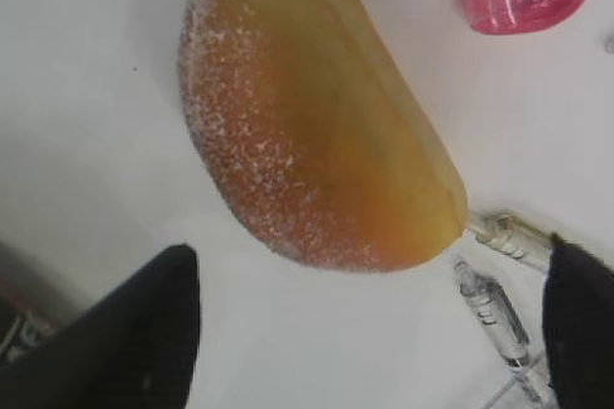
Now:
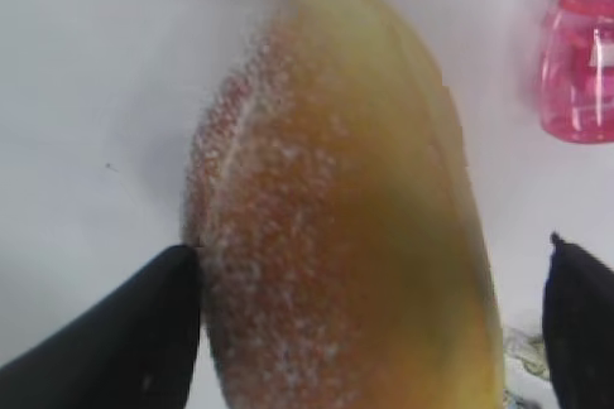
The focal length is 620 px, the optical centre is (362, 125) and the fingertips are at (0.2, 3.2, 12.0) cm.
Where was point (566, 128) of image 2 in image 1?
[487, 25]
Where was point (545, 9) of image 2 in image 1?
out of view
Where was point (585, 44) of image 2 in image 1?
out of view
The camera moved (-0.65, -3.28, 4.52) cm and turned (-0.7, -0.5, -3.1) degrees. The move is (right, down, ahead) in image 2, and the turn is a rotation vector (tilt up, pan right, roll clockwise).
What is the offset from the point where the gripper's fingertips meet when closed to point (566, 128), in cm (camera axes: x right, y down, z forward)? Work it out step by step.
Match in image 1: (487, 25)
Lens distortion: small
Corrected for the turn = (487, 25) rotated by (0.7, 0.5, 3.1) degrees = (498, 24)
Disparity in y = 24 - 128 = -104 px
Pixels from centre = 24 - 125 = -101 px
Depth = (focal length * move down - pixels from centre * move ahead) / disparity = (620 * (-3.28) - (-101) * 4.52) / (-104) = (-2033.6 - (-456.52)) / (-104) = -1577.08 / (-104) = 15.2 cm
Right of the camera = (x - centre x) * depth / focal length = (566 - 362) * 15.2 / 620 = 5.0 cm
Down from the camera = (y - centre y) * depth / focal length = (128 - 125) * 15.2 / 620 = 0.1 cm
From the fingertips = (right, down, depth) - fingertips = (5.0, 0.1, 15.2) - (0.2, 3.2, 12.0) = (4.8, -3.1, 3.2) cm
If I closed now, would that point be between the fingertips? no
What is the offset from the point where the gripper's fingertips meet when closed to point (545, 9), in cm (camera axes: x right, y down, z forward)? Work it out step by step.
Match in image 1: out of view, so can't triangulate
Depth ≈ 15.0 cm
Right of the camera = (x - centre x) * depth / focal length = (545 - 362) * 15.0 / 620 = 4.4 cm
Down from the camera = (y - centre y) * depth / focal length = (9 - 125) * 15.0 / 620 = -2.8 cm
From the fingertips = (right, down, depth) - fingertips = (4.4, -2.8, 15.0) - (0.2, 3.2, 12.0) = (4.2, -6.0, 3.0) cm
If I closed now, would that point be between the fingertips? no
